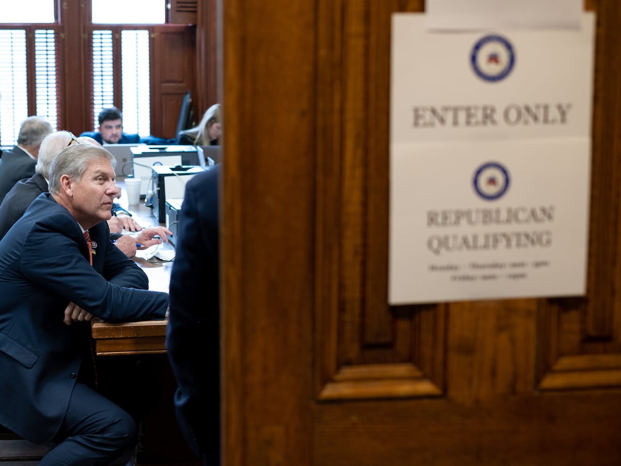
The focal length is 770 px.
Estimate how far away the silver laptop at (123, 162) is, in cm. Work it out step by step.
Opposite edges: (103, 144), (144, 144)
Real size ≈ 33.1 cm
Size in the image = 144 - 103 = 41 px
Distance = focal length · real size / size in the image = 770 · 33.1 / 41 = 621.6 cm
